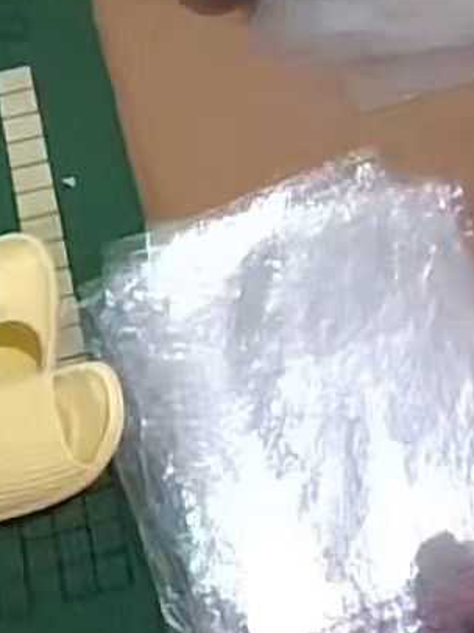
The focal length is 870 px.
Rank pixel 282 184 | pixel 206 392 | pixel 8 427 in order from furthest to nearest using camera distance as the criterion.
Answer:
pixel 282 184 > pixel 206 392 > pixel 8 427

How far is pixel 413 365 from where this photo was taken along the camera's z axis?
78.1 centimetres

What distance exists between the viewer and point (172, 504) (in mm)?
737

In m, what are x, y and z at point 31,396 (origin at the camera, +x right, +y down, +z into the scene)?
(-0.164, 0.064, 0.710)

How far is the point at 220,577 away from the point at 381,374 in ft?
0.731

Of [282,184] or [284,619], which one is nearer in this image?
[284,619]

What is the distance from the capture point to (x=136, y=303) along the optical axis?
802mm

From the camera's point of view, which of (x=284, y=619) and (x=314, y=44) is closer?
(x=284, y=619)

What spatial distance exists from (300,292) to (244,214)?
0.316 ft

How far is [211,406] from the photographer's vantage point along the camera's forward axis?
2.530 feet

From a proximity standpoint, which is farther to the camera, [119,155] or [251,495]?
[119,155]

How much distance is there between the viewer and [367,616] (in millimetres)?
712

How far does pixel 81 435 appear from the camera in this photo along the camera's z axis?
71.5 cm

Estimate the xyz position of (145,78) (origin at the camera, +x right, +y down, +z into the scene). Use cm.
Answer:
(-10.4, -27.3, 99.6)

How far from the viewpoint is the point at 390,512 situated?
0.739m

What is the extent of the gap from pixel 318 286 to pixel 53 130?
0.317 meters

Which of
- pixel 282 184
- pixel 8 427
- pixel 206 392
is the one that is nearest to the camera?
pixel 8 427

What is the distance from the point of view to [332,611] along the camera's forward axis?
713mm

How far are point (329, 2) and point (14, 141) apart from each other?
1.174ft

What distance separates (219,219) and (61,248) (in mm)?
153

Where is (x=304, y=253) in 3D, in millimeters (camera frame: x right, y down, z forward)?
(64, -60, 819)

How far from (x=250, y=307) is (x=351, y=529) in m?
0.216

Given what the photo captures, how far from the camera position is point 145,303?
802 millimetres
